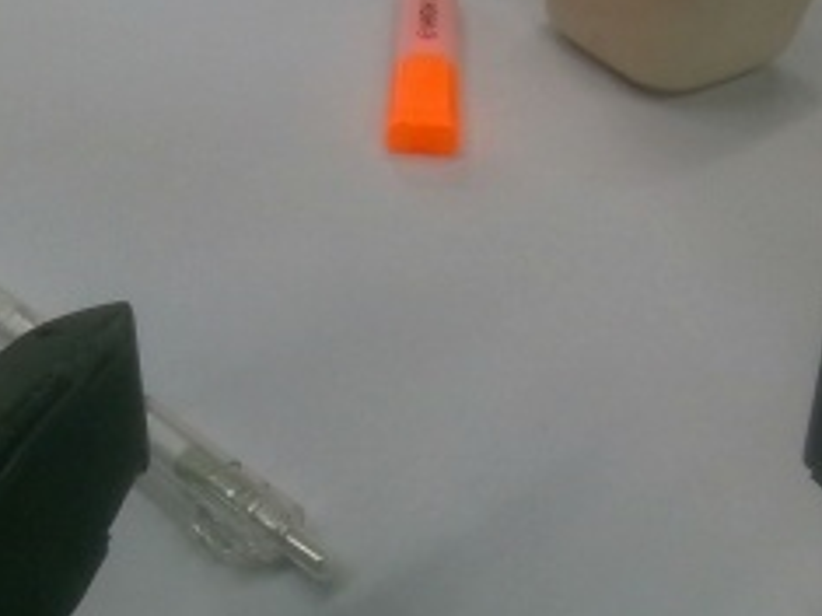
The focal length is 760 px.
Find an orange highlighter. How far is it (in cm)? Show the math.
Pixel: (424, 68)
Endpoints: (397, 64), (456, 64)
Apparent size = 456 - 397 = 59 px
Physical size ≈ 2.1 cm
Distance = focal length * physical size / apparent size = 760 * 2.1 / 59 = 27.1 cm
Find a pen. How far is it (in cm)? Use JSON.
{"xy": [246, 519], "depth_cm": 15.3}
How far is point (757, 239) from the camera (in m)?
0.229
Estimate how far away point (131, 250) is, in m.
0.208
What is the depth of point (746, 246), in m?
0.226
